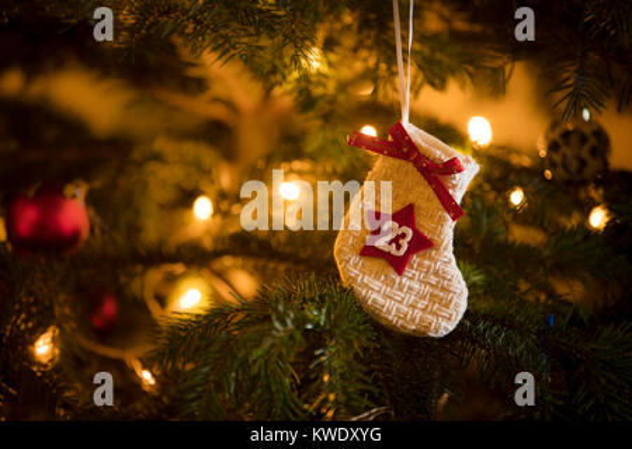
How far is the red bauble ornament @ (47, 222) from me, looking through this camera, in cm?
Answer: 37.8 cm
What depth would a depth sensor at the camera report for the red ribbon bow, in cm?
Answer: 28.4 cm
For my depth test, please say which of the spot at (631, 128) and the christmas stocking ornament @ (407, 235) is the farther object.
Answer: The spot at (631, 128)
